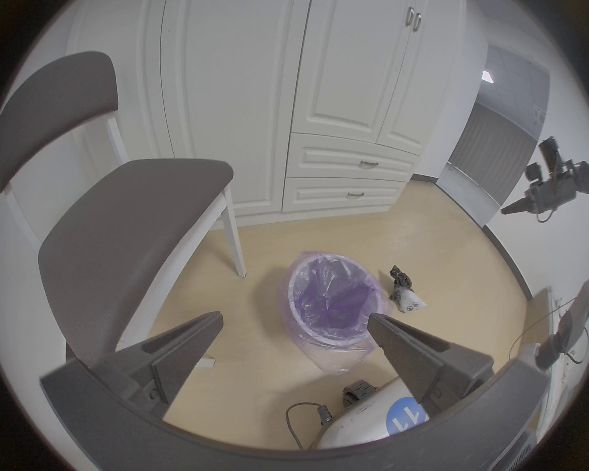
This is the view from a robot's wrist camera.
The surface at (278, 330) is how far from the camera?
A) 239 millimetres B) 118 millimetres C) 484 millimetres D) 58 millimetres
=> C)
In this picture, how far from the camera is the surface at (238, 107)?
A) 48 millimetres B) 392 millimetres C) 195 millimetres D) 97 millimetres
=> B)
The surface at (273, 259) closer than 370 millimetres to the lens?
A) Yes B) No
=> B)
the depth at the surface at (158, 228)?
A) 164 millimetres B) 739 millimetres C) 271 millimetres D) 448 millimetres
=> A)
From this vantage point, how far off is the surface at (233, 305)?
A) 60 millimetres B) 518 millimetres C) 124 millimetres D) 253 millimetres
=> B)
